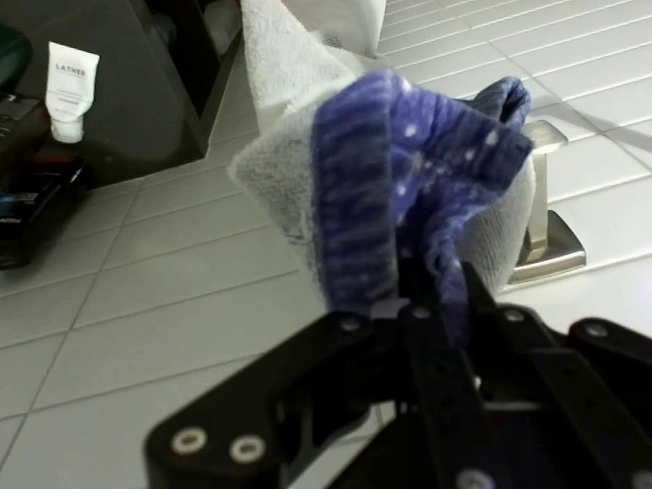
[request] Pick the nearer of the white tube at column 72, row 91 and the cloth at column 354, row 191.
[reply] cloth
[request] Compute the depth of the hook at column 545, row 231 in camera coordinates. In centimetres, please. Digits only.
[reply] 29.8
